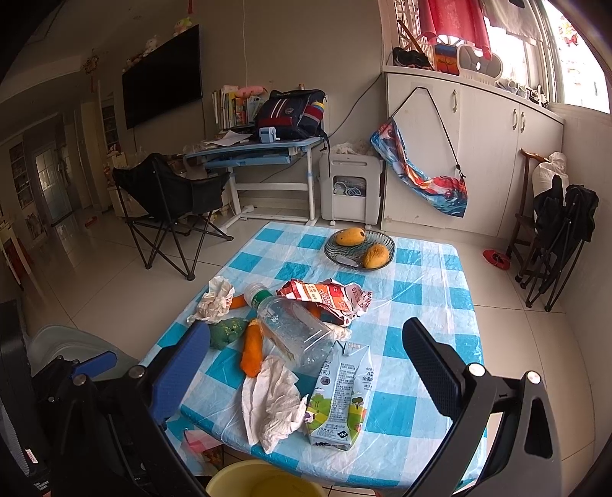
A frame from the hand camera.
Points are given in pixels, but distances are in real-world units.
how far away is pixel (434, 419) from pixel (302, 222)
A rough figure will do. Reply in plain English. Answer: approx 1423 mm
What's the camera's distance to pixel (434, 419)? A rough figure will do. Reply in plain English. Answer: About 192 mm from the camera.
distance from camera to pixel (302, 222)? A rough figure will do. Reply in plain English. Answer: About 1542 mm.
